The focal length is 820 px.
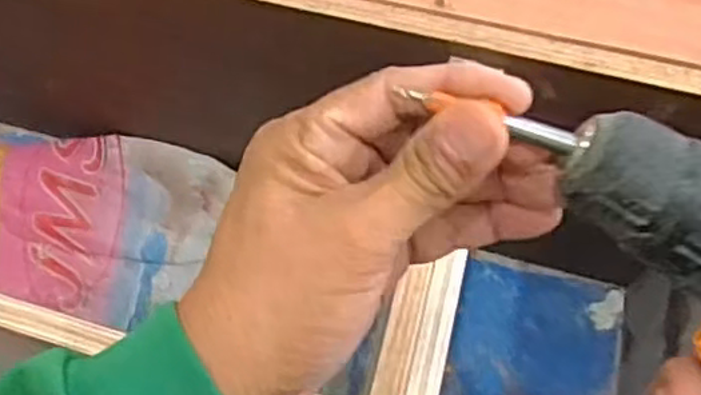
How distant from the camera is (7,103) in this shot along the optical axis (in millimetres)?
884

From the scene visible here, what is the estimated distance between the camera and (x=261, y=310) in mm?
275

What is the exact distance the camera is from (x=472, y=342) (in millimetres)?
862

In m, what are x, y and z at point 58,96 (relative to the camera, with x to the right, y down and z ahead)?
(-0.304, -0.104, 0.817)

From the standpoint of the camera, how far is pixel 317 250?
273mm

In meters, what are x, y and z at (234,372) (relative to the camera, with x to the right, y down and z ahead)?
(-0.039, 0.057, 0.276)

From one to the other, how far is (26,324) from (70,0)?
0.29 meters

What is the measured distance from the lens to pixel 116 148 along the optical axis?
2.828 ft

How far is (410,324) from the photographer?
0.53 m

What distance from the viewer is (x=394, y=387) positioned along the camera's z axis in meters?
0.52

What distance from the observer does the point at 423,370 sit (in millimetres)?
522

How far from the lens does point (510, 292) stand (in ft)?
2.89

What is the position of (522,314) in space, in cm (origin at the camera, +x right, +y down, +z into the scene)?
(16.8, 11.4, 87.5)
